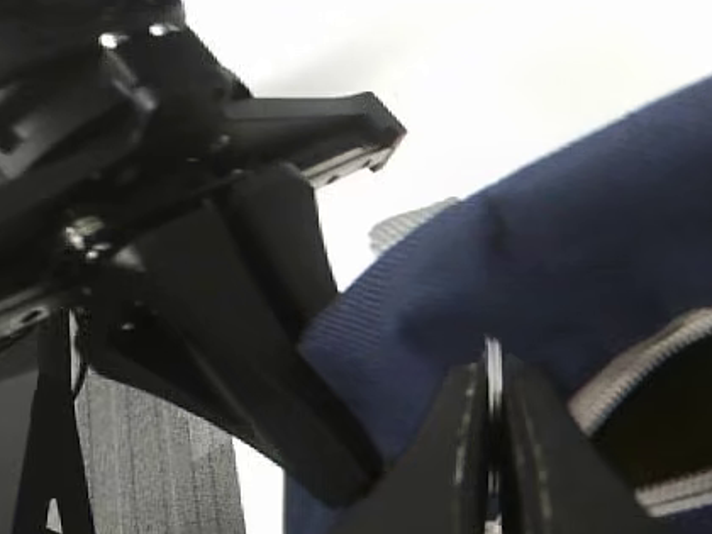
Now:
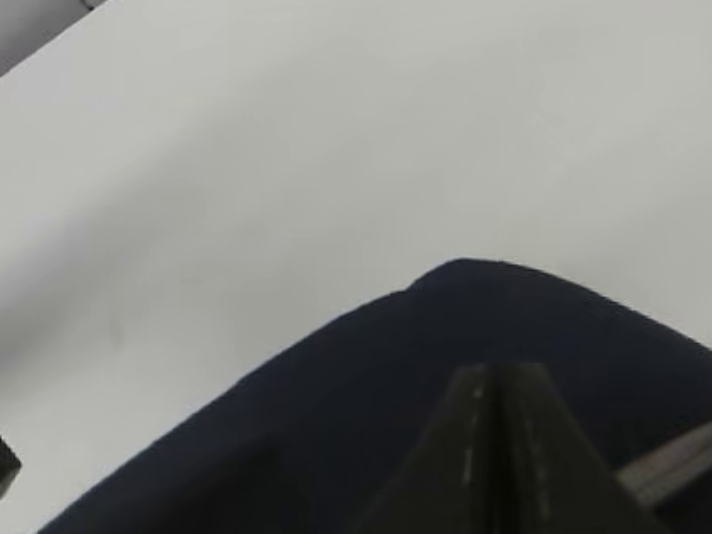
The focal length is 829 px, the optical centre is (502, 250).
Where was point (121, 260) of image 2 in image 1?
[395, 44]
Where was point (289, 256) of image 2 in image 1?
[560, 50]
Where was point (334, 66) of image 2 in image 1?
out of view
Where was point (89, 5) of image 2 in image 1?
out of view
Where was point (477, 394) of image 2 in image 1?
on the gripper
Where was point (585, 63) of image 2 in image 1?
out of view
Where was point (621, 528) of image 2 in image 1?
on the gripper
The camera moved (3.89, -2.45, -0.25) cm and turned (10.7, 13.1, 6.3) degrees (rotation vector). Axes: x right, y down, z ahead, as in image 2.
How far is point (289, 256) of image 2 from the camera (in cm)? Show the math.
In image 1: (560, 50)
Lens distortion: small
Without the rotation = (560, 50) rotated by (-10.7, -13.1, -6.3) degrees = (356, 213)
Disparity in x = 356 - 289 = 67 px
Pixels from centre = 356 - 502 = -146 px
Depth = (focal length × move right - pixels from centre × move ahead) / disparity = (829 × 3.89 - (-146) × (-0.25)) / 67 = (3224.81 - 36.5) / 67 = 3188.31 / 67 = 47.6 cm
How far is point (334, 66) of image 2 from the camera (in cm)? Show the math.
In image 1: out of view, so can't triangulate
Depth ≈ 55.1 cm
